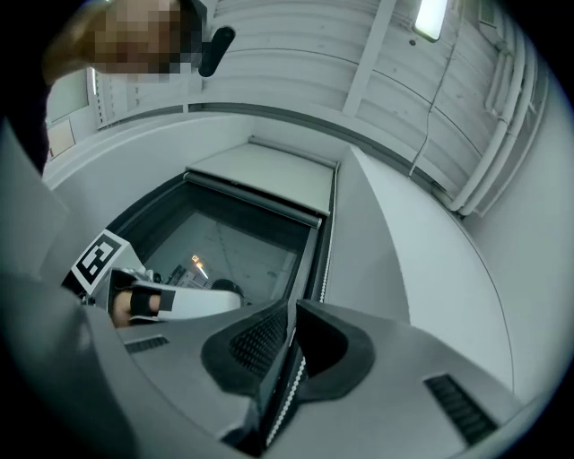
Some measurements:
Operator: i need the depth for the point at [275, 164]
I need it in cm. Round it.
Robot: about 76 centimetres
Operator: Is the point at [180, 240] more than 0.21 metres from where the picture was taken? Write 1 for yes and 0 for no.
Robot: 1
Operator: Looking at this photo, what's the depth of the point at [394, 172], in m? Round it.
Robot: about 0.90 metres
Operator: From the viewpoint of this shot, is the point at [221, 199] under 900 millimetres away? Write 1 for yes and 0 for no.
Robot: 1
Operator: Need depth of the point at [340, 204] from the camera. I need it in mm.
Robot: about 540 millimetres
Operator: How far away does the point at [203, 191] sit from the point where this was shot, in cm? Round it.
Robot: about 55 centimetres
